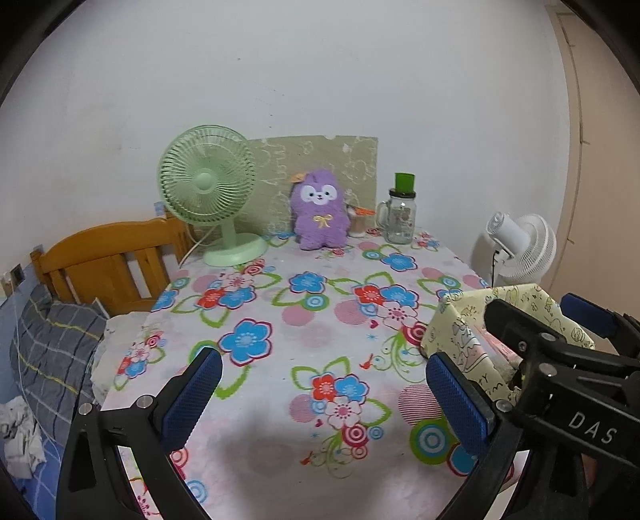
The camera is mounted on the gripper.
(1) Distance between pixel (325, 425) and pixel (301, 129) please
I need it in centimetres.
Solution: ~66.9 centimetres.
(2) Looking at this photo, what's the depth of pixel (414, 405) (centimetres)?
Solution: ~24.7 centimetres.
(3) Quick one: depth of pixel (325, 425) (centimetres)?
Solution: ~23.4 centimetres.
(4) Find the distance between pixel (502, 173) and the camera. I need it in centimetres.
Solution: ~70.0 centimetres.
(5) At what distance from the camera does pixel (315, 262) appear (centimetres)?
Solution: ~55.8 centimetres.
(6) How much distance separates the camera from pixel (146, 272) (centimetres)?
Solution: ~68.1 centimetres.
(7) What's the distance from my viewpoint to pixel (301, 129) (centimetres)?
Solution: ~58.4 centimetres.
